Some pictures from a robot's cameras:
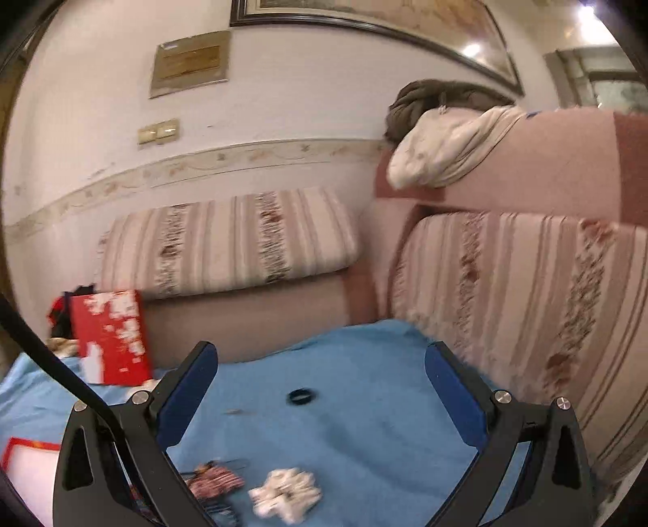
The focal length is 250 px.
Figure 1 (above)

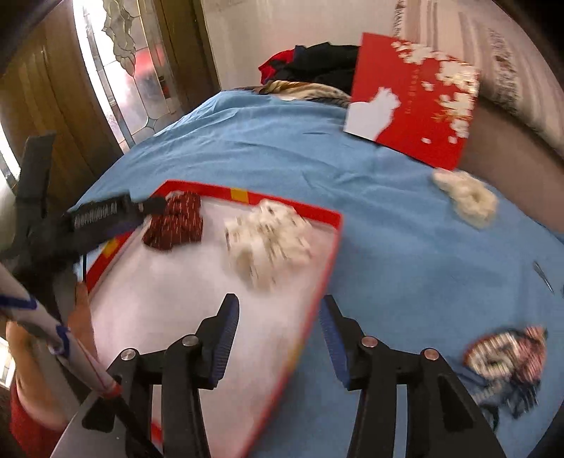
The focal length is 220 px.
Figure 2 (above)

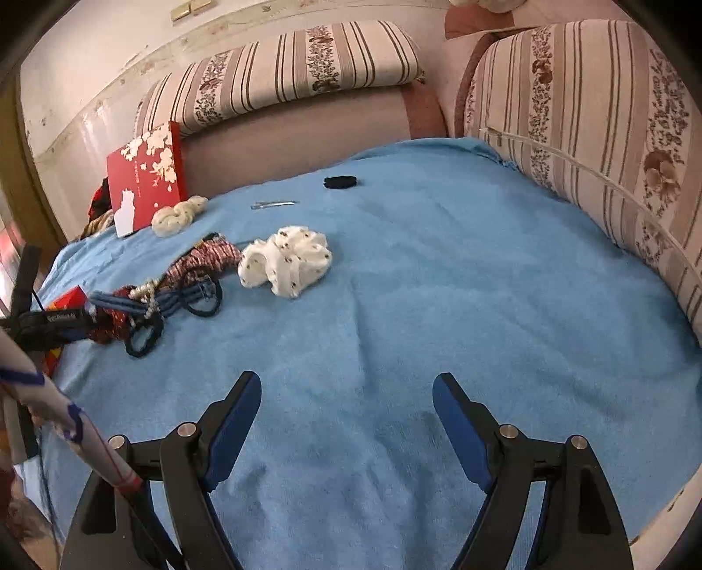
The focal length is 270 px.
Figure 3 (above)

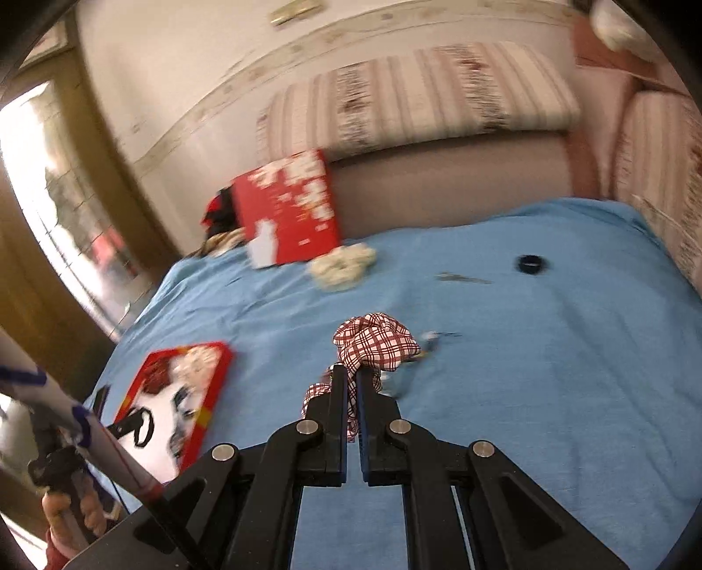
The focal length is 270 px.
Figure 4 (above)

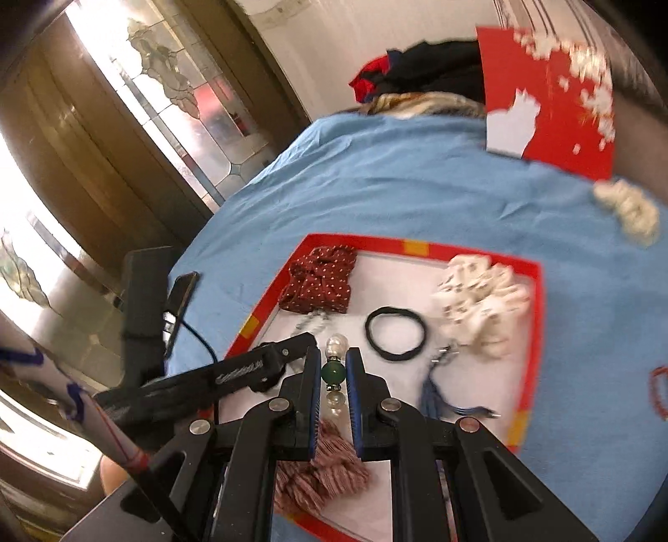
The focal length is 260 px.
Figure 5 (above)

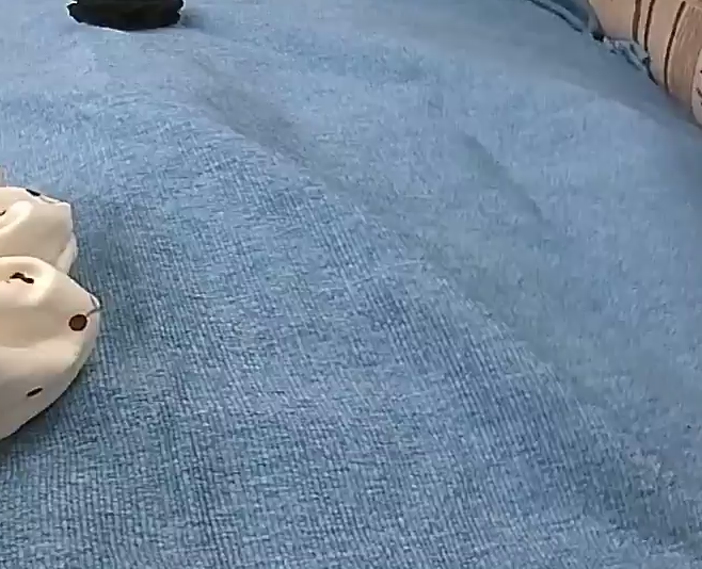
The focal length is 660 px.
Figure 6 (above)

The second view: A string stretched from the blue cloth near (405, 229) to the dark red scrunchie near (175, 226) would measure 269mm.
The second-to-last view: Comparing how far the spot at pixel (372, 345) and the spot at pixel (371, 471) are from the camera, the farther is the spot at pixel (372, 345).
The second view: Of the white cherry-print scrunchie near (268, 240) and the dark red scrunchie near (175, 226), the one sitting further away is the dark red scrunchie.
